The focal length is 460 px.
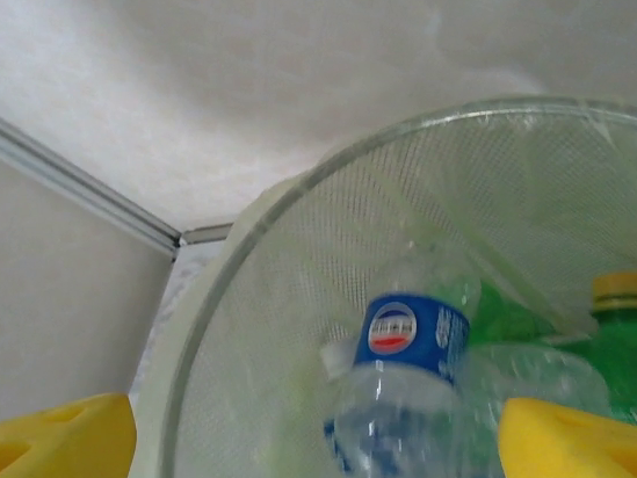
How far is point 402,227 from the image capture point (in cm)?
27.5

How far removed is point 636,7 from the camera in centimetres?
32.6

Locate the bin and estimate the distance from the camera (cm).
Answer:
[281, 311], 27.5 cm

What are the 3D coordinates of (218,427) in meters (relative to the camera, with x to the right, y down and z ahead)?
(-0.053, 0.100, 0.239)

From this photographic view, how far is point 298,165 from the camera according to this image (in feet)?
1.917

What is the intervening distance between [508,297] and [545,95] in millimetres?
176

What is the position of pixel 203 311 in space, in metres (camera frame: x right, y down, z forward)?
(-0.062, 0.040, 0.248)

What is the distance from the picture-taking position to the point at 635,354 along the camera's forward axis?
0.717 feet

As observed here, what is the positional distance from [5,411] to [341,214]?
2.068 feet

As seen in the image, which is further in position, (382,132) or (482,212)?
(482,212)

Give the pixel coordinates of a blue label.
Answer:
(407, 357)

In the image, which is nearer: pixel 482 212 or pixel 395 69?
pixel 482 212

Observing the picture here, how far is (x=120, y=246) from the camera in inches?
31.65

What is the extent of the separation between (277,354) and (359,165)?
123mm

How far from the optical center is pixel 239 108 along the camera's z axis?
50.4 centimetres

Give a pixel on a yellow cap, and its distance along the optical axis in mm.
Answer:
(627, 285), 235 mm

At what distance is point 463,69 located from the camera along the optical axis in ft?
1.315

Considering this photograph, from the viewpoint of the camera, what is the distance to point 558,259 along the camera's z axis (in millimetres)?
277

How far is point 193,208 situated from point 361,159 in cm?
56.8

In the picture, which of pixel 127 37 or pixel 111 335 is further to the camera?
pixel 111 335
